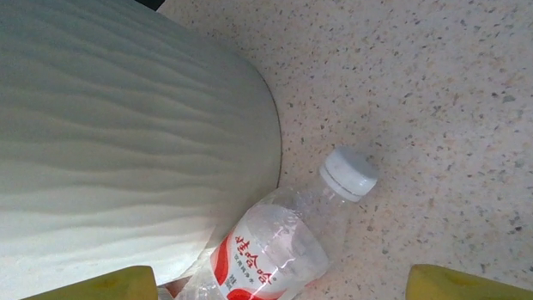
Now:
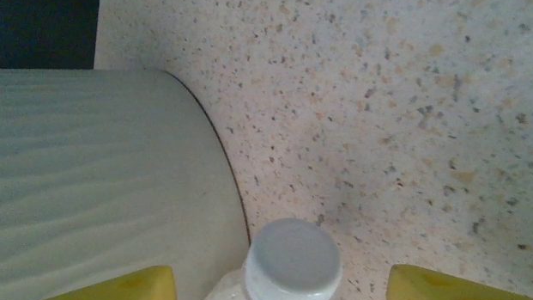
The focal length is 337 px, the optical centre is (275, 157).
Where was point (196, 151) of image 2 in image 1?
[264, 111]
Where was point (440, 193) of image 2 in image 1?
[435, 150]
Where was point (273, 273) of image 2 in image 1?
[349, 164]
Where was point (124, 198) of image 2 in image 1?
[225, 118]
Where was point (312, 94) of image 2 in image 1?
[369, 90]
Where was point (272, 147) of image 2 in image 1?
[326, 119]
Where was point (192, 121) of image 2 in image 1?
[263, 91]
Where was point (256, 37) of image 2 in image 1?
[337, 51]
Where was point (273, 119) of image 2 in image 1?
[333, 101]
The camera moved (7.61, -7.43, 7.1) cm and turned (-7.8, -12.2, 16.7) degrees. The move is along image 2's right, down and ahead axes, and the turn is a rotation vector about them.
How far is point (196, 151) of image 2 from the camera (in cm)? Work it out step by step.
Match in image 1: (264, 111)
Lens distortion: small
With the camera's turn undone = (264, 111) rotated by (7.8, 12.2, -16.7) degrees = (316, 57)
Shift in x = 316 − 196 = 120 px
Pixels from centre = 316 − 275 = 41 px
Depth = (focal length × move right − pixels from centre × move ahead) / shift = (337 × 7.61 − 41 × 7.1) / 120 = (2564.57 − 291.1) / 120 = 2273.47 / 120 = 18.9 cm
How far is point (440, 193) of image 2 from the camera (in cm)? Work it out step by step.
Match in image 1: (435, 150)
Lens distortion: small
With the camera's turn undone = (435, 150) rotated by (7.8, 12.2, -16.7) degrees = (521, 35)
Shift in y = 35 − 193 = -158 px
Pixels from centre = 35 − 157 = -122 px
Depth = (focal length × move down − pixels from centre × move ahead) / shift = (337 × (-7.43) − (-122) × 7.1) / (-158) = (-2503.91 − (-866.2)) / (-158) = -1637.71 / (-158) = 10.4 cm
